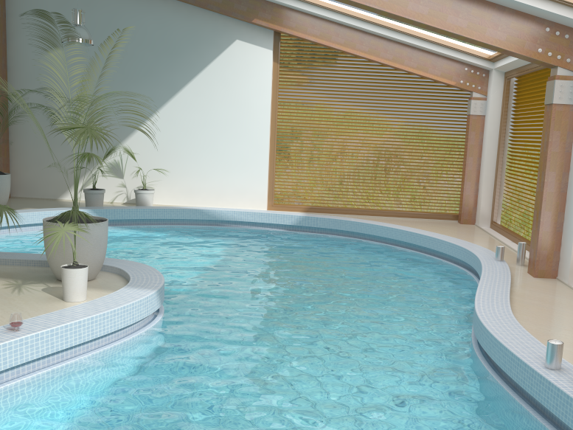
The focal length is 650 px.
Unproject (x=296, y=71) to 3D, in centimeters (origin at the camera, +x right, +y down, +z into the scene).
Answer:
(22, -299, 1381)

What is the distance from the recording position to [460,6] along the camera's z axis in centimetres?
789

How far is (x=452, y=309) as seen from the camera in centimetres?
751

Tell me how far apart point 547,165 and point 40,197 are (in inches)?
408

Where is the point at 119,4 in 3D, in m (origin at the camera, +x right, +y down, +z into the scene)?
(-3.34, -4.20, 13.45)

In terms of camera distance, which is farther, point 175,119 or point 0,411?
point 175,119

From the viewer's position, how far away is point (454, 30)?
7.93 meters

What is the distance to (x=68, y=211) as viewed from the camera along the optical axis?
6.50 metres

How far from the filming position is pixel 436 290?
8437 millimetres

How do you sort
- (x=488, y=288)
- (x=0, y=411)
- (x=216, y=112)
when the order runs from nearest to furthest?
(x=0, y=411), (x=488, y=288), (x=216, y=112)

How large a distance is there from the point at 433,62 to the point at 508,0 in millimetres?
5281

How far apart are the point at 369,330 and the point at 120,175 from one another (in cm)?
871

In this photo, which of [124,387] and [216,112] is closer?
[124,387]

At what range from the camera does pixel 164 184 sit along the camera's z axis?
45.4ft

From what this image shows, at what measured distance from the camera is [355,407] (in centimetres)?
469

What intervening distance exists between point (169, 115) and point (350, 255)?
5.32 meters

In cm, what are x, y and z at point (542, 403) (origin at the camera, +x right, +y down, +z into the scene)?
(182, 134, 452)

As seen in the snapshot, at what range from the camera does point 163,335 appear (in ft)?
20.3

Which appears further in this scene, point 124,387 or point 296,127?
point 296,127

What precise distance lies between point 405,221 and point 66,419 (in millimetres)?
9696

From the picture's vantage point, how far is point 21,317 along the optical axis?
5071mm

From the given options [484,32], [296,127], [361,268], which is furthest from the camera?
[296,127]

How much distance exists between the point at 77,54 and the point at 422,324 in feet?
32.5
